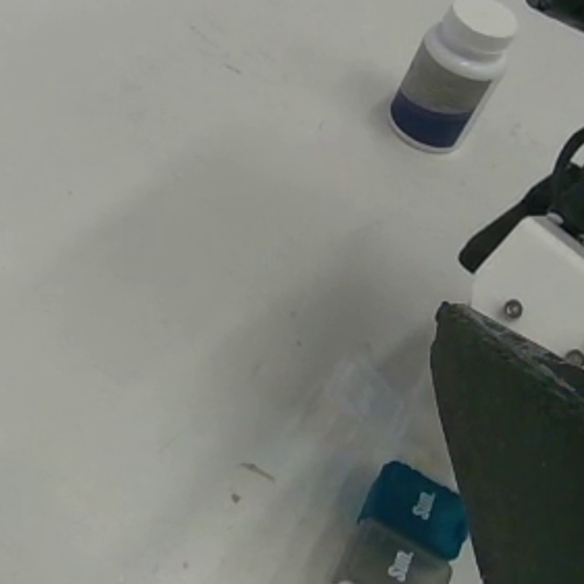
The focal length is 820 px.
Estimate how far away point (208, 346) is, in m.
0.385
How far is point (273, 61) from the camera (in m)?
0.527
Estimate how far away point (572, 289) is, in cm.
22.0
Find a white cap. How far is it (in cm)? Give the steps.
Location: (476, 28)
Opposite edges: (448, 12), (509, 43)
Apparent size = √((509 − 448)² + (43 − 12)²) = 68 px
Physical size ≈ 3.7 cm
Distance = focal length × physical size ÷ apparent size = 820 × 3.7 ÷ 68 = 44.6 cm
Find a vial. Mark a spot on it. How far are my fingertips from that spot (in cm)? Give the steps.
Where the fingertips would meet: at (190, 323), depth ≈ 14.9 cm
Vial: at (460, 65), depth ≈ 45.2 cm
Forward = object depth − fingertip depth = 45.2 − 14.9 = 30.3 cm
Right of the fingertips ≈ 15.0 cm
Down from the fingertips ≈ -10.6 cm
Straight-line distance = √(forward² + right² + down²) = √(30.3² + 15.0² + (-10.6)²) = 35.4 cm
